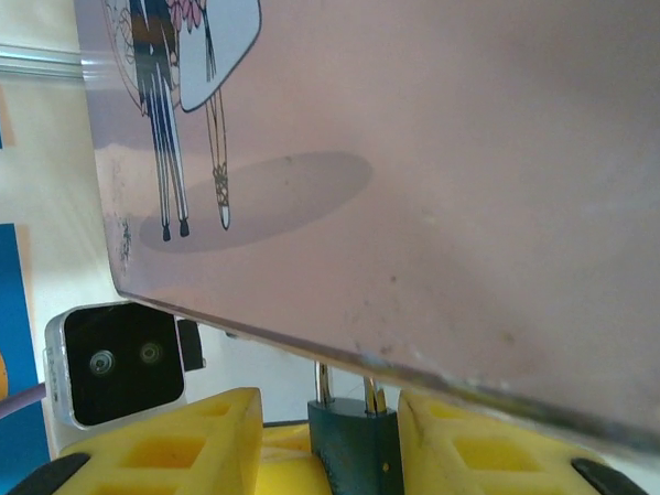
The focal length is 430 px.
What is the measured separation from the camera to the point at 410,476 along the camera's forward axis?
79 mm

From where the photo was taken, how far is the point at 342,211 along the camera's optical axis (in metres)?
0.066

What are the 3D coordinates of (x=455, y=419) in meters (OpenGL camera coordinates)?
(0.022, -0.030, -0.075)

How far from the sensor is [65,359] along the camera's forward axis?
0.476 feet

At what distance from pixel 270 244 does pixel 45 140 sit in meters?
0.697

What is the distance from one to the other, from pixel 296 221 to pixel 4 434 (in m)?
0.645

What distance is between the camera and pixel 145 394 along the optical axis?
0.158 m

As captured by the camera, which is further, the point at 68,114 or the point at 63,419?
the point at 68,114

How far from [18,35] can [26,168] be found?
17.8 cm

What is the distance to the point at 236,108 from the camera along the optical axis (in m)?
0.085

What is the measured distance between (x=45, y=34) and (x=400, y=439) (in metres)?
0.732

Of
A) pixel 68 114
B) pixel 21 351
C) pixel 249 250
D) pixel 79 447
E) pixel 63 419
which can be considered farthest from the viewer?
pixel 68 114

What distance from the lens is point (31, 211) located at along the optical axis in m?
0.595

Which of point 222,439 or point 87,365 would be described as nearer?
point 222,439

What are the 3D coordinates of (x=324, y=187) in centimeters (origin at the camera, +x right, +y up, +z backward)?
(-0.1, 0.9, -6.8)

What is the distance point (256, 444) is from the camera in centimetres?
8.6

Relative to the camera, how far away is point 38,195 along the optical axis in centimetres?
60.4

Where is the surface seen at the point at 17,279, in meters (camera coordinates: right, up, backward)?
(-0.420, -0.043, -0.568)

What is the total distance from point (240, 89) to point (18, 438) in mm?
642

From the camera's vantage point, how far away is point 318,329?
0.073 metres

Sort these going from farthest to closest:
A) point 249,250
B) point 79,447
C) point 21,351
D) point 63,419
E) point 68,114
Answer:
point 68,114
point 21,351
point 63,419
point 249,250
point 79,447

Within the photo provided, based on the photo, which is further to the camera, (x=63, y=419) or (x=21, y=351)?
(x=21, y=351)
